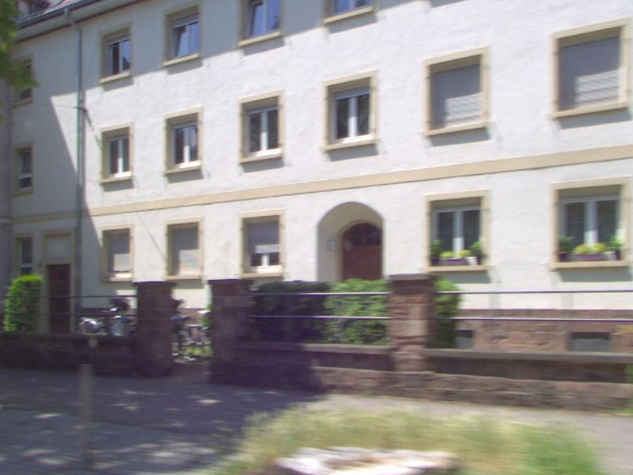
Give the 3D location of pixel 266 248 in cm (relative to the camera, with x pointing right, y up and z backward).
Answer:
(-134, -28, -1740)

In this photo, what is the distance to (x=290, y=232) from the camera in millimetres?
16829

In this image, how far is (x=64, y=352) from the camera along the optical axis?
1200cm

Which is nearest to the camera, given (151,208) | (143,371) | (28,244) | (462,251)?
(143,371)

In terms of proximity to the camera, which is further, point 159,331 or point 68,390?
point 159,331

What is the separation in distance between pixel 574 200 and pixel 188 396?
8.97 metres

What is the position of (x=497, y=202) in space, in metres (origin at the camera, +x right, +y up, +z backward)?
(3.86, 0.69, -14.24)

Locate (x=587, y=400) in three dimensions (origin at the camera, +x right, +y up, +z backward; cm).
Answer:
(310, -180, -744)

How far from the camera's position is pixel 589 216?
13431mm

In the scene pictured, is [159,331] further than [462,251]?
No

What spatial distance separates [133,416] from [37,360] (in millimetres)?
5927

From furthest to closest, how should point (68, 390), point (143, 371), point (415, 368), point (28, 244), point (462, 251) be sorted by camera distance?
point (28, 244) > point (462, 251) > point (143, 371) > point (68, 390) > point (415, 368)

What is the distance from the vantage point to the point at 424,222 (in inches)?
591

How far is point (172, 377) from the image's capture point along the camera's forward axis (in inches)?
413

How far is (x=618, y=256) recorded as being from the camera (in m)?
13.0

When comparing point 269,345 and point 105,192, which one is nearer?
point 269,345

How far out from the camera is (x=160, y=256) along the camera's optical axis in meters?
19.1

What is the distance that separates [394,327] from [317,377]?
52.1 inches

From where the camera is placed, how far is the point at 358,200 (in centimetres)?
1592

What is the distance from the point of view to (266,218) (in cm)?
1747

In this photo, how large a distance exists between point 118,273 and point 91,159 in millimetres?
3643

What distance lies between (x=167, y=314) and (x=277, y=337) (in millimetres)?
2118

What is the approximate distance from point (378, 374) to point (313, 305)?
5.70 ft
